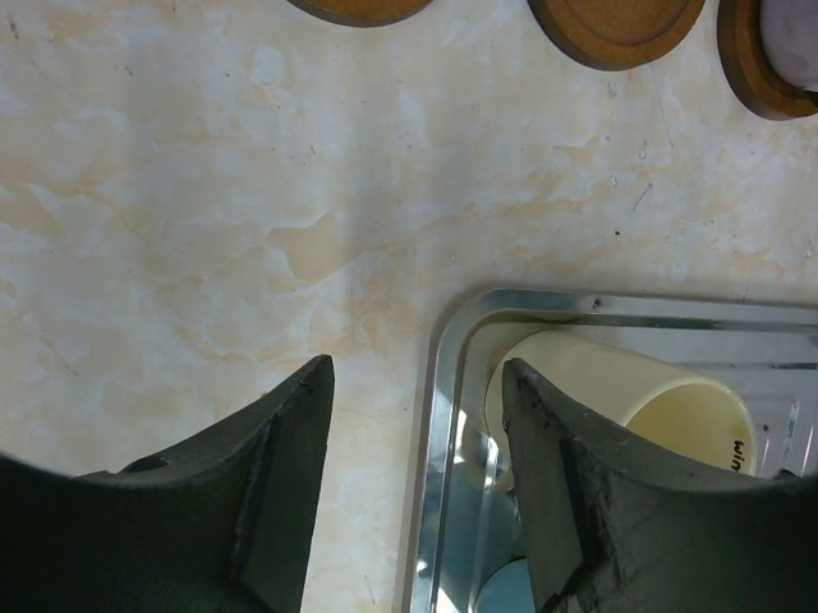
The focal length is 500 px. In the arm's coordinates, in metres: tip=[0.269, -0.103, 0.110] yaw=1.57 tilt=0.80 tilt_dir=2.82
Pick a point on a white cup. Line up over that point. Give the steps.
White cup: pixel (685, 411)
Going straight down, the gripper lands at: (358, 323)
Gap right in the image ≈ 0.134 m
Gap up in the image ≈ -0.037 m
Image right, in the arm's axes = (cos(yaw), sin(yaw)) = (cos(1.57), sin(1.57)) = (0.001, 1.000)
Image up, in the arm's axes = (-sin(yaw), cos(yaw)) = (-1.000, 0.001)
Move = gap right × image right + gap up × image up = 0.134 × (0.001, 1.000) + (-0.037) × (-1.000, 0.001) = (0.037, 0.134) m
Target = tip + move = (0.269, -0.103) + (0.037, 0.134) = (0.306, 0.031) m
Length of the move = √(0.037² + 0.134²) = 0.139 m
Lined up before moving (within 0.02 m)? 0.139 ≥ 0.02, so no
